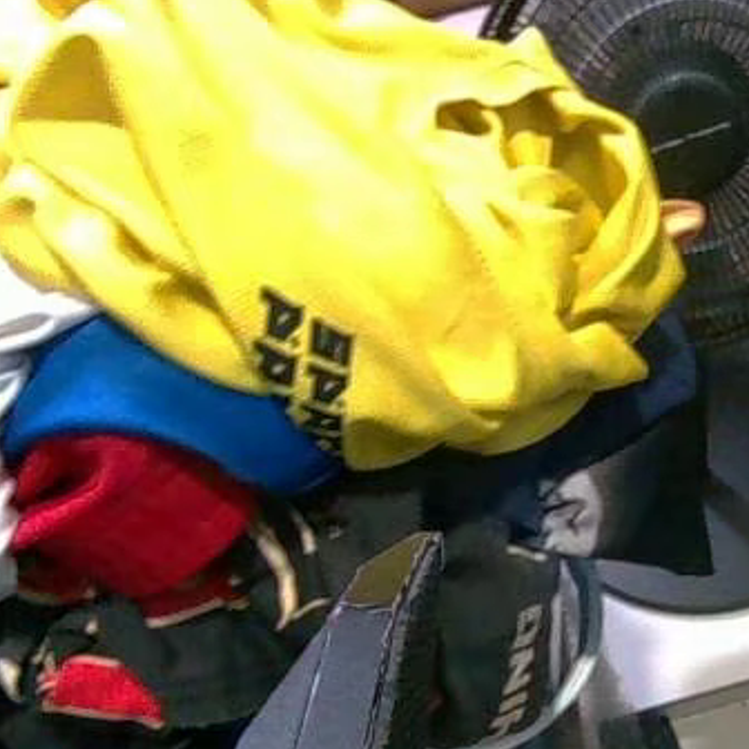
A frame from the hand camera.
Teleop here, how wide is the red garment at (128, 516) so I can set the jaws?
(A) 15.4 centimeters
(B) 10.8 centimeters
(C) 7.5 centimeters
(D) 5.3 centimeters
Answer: (C) 7.5 centimeters
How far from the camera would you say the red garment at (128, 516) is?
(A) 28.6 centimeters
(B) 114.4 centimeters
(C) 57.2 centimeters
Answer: (A) 28.6 centimeters
